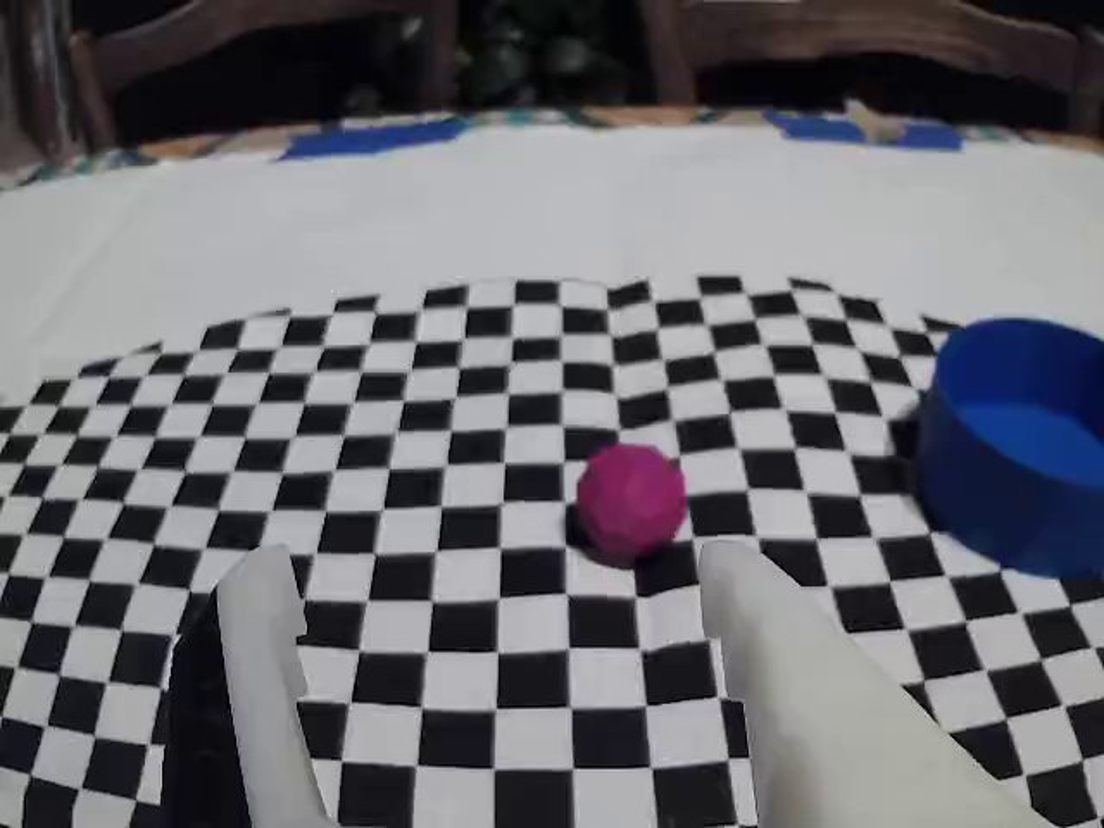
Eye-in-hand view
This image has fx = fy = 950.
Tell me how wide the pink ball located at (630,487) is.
approximately 3.1 cm
